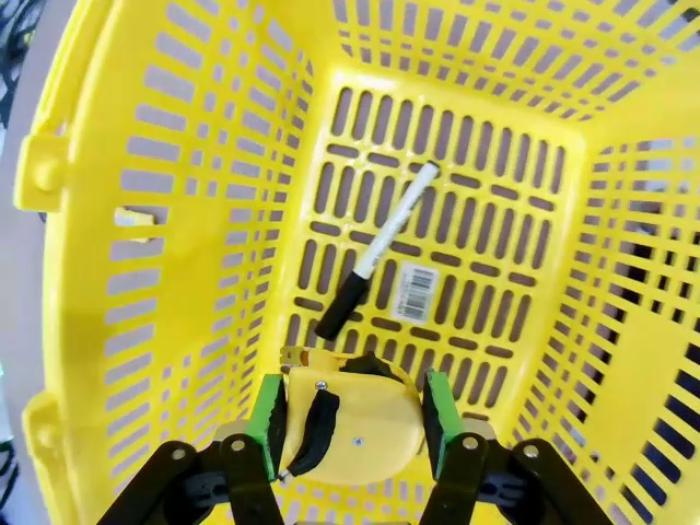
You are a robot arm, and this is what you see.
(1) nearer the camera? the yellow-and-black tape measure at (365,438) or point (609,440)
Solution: The yellow-and-black tape measure at (365,438)
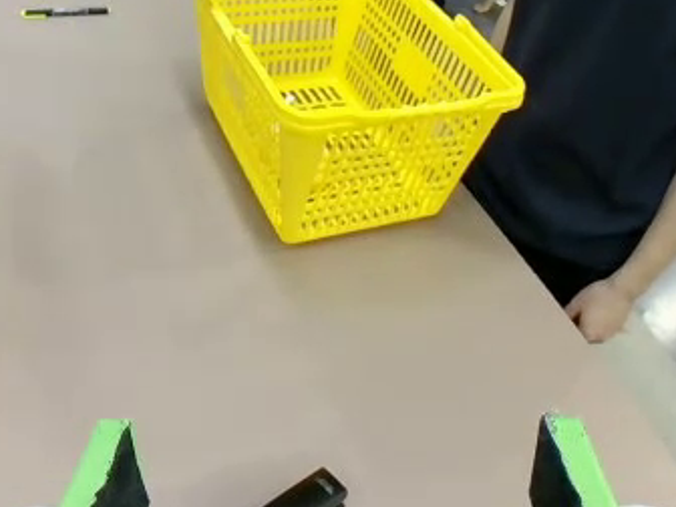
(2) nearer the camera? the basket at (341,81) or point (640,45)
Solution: Point (640,45)
